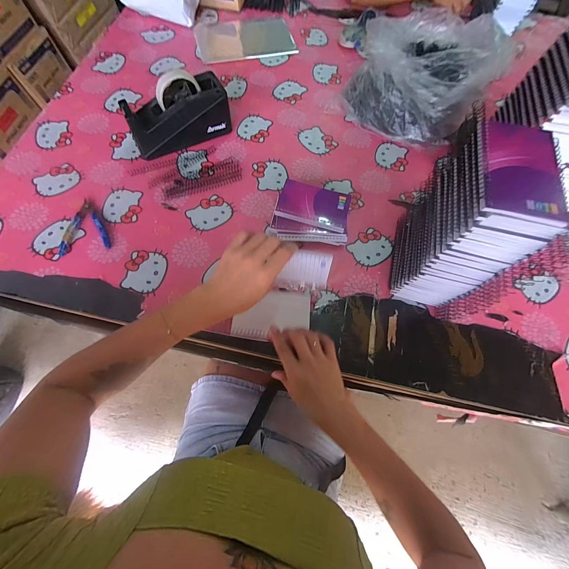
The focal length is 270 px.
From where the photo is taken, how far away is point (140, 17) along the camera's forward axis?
29.80 inches

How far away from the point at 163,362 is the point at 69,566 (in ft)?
3.935

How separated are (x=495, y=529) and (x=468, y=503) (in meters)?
0.147

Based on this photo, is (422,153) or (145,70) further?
(145,70)

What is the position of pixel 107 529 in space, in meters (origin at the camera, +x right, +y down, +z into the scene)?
(-0.124, 0.172, 0.188)

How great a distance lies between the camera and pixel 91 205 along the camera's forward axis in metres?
0.522

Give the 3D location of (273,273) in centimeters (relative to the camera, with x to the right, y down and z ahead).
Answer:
(-1.4, -1.4, 34.3)

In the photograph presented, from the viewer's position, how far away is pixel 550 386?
0.445 m

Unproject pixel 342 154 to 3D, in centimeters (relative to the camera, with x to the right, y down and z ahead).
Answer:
(13.0, -29.4, 60.6)

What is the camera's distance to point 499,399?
43.4 cm

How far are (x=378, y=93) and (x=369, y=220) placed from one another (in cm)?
29.6

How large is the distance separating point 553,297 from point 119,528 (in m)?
0.708

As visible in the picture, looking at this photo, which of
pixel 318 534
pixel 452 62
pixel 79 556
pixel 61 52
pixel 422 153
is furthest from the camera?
pixel 61 52

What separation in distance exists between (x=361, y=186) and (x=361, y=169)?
0.048 meters

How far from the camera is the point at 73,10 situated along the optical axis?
68.71 inches

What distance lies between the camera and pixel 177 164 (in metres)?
0.572

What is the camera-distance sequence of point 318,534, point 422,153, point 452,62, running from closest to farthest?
point 318,534 < point 452,62 < point 422,153

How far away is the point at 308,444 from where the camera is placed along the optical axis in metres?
0.524

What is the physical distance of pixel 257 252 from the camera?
1.128ft

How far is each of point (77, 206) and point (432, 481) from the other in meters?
1.604

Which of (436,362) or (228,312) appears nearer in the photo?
(228,312)

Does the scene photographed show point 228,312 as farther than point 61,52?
No

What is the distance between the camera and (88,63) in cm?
68.6
